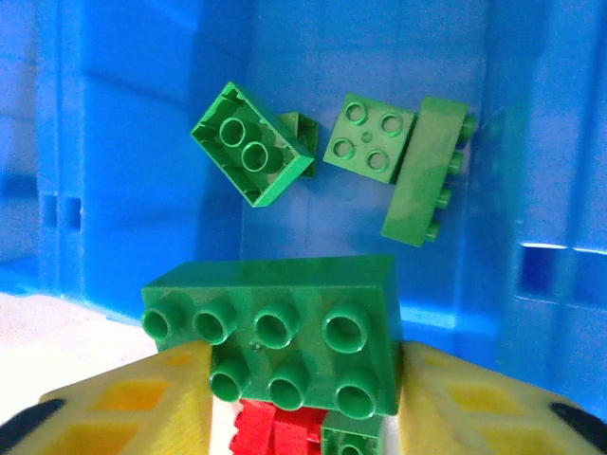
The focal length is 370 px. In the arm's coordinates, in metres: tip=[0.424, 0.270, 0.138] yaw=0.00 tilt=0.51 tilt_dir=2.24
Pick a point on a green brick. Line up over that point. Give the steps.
Green brick: at (300, 331)
Going straight down, the gripper lands at: (307, 360)
Gap right in the picture ≈ 0.001 m
Gap up in the picture ≈ 0.011 m
Picture right, in the arm's axes = (cos(yaw), sin(yaw)) = (cos(0.00), sin(0.00)) = (1.000, 0.000)
Picture up, in the arm's axes = (-sin(yaw), cos(yaw)) = (0.000, 1.000)
Move = gap right * picture right + gap up * picture up = 0.001 * (1.000, 0.000) + 0.011 * (0.000, 1.000) = (0.001, 0.011) m
Goal = tip + move = (0.424, 0.270) + (0.001, 0.011) = (0.425, 0.281) m
Distance to move = sqrt(0.001^2 + 0.011^2) = 0.011 m
Already lined up (within 0.02 m)? 0.011 < 0.02, so yes
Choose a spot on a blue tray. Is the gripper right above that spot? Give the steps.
Blue tray: at (112, 198)
Going straight down, the gripper lands at: (307, 360)
Gap right in the picture ≈ -0.083 m
Gap up in the picture ≈ 0.041 m
Picture right, in the arm's axes = (cos(yaw), sin(yaw)) = (cos(0.00), sin(0.00)) = (1.000, 0.000)
Picture up, in the arm's axes = (-sin(yaw), cos(yaw)) = (0.000, 1.000)
Move = gap right * picture right + gap up * picture up = -0.083 * (1.000, 0.000) + 0.041 * (0.000, 1.000) = (-0.083, 0.041) m
Goal = tip + move = (0.424, 0.270) + (-0.083, 0.041) = (0.341, 0.311) m
Distance to move = sqrt((-0.083)^2 + 0.041^2) = 0.093 m
Lined up (within 0.02 m)? 0.093 >= 0.02, so no
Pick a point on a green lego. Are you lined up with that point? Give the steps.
Green lego: at (443, 125)
Going straight down, the gripper lands at: (307, 360)
Gap right in the picture ≈ 0.032 m
Gap up in the picture ≈ 0.073 m
Picture right, in the arm's axes = (cos(yaw), sin(yaw)) = (cos(0.00), sin(0.00)) = (1.000, 0.000)
Picture up, in the arm's axes = (-sin(yaw), cos(yaw)) = (0.000, 1.000)
Move = gap right * picture right + gap up * picture up = 0.032 * (1.000, 0.000) + 0.073 * (0.000, 1.000) = (0.032, 0.073) m
Goal = tip + move = (0.424, 0.270) + (0.032, 0.073) = (0.456, 0.343) m
Distance to move = sqrt(0.032^2 + 0.073^2) = 0.080 m
Lined up (within 0.02 m)? 0.080 >= 0.02, so no
